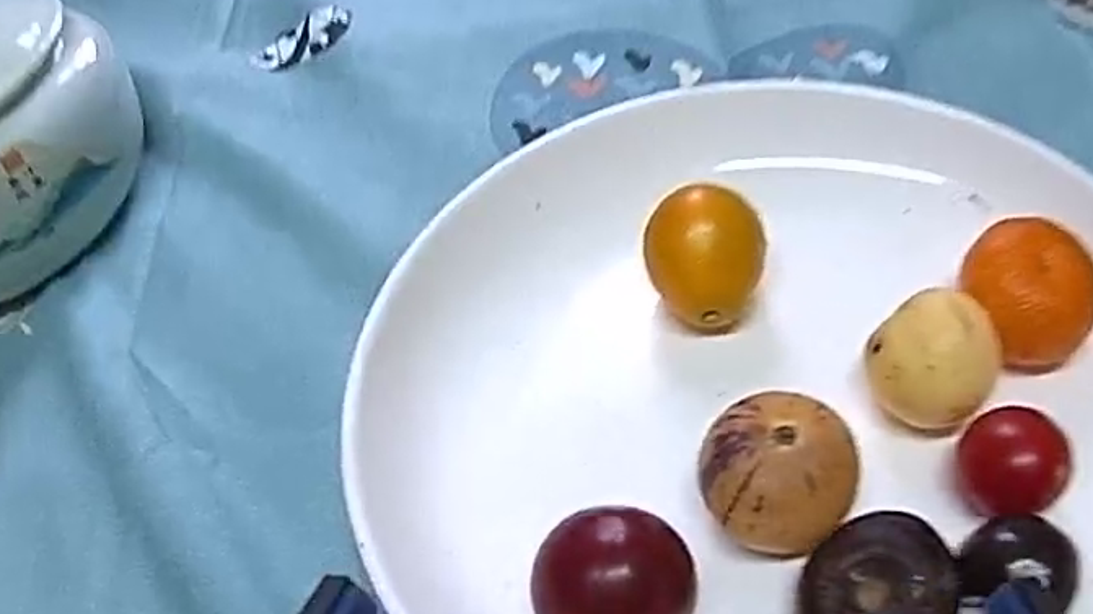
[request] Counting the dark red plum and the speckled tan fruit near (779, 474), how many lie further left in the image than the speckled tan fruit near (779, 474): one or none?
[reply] One.
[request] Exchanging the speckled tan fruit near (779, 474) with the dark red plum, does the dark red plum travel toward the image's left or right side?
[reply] Right.
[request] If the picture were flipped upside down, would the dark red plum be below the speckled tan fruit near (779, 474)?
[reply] No.
